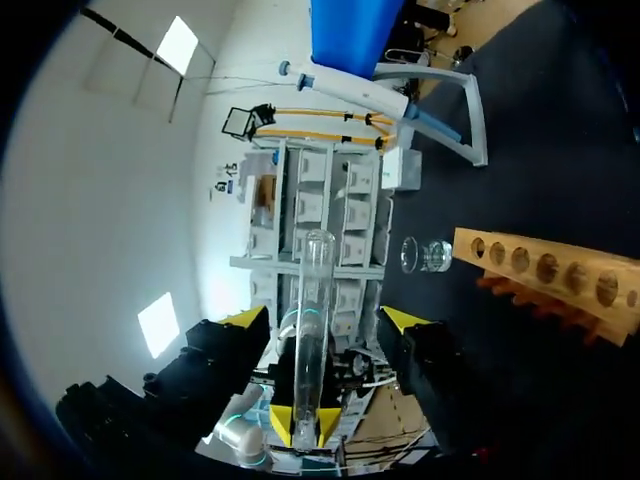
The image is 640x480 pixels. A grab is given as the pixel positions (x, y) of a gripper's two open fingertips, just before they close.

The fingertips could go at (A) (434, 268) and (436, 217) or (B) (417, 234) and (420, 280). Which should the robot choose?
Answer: B

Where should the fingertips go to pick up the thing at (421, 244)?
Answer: [[421, 278], [424, 232]]

